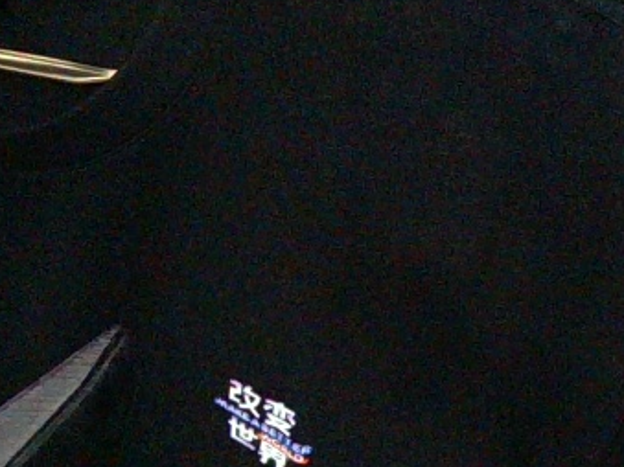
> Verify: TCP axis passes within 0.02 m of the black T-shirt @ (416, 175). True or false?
false
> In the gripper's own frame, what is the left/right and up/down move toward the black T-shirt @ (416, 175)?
right: 0.01 m, then down: 0.03 m
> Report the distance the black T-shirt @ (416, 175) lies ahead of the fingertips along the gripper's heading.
0.13 m
